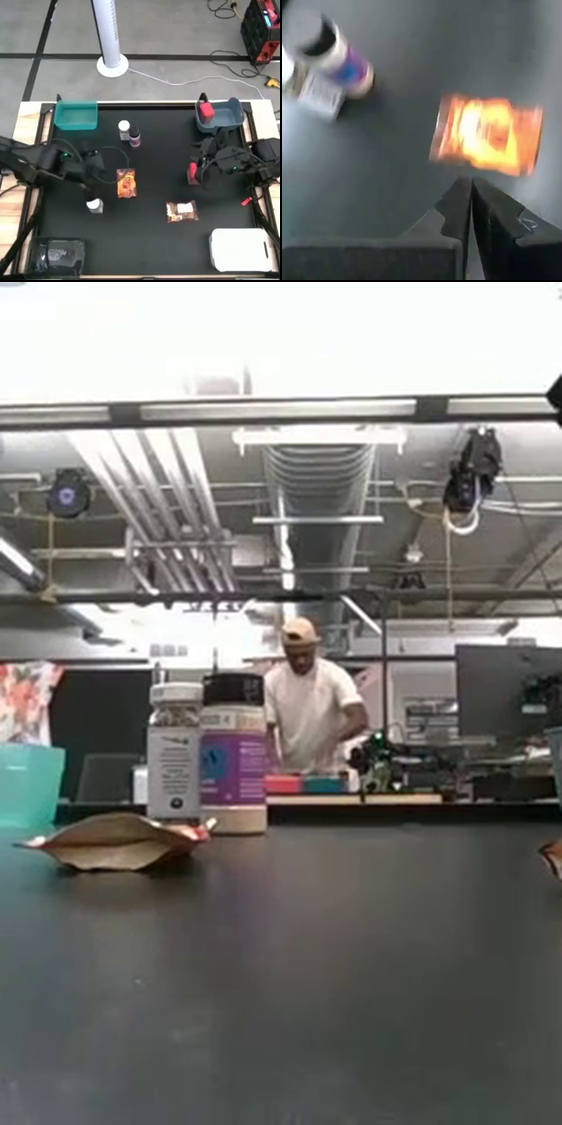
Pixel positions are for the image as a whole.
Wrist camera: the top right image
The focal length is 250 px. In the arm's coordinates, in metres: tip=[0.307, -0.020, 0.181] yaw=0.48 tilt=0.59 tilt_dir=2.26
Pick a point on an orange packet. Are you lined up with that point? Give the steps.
Orange packet: pixel (488, 134)
Going straight down, the gripper lands at: (479, 195)
Error right in the picture ~ 0.012 m
Error up in the picture ~ 0.066 m
Picture right, in the arm's axes = (cos(yaw), sin(yaw)) = (cos(0.48), sin(0.48)) = (0.887, 0.462)
Picture up, in the arm's axes = (-sin(yaw), cos(yaw)) = (-0.462, 0.887)
Move = error right * picture right + error up * picture up = 0.012 * (0.887, 0.462) + 0.066 * (-0.462, 0.887) = (-0.020, 0.064) m
Target = tip + move = (0.307, -0.020) + (-0.020, 0.064) = (0.287, 0.044) m
Length of the move = sqrt((-0.020)**2 + 0.064**2) = 0.067 m
Lined up (within 0.02 m)? 0.067 >= 0.02, so no
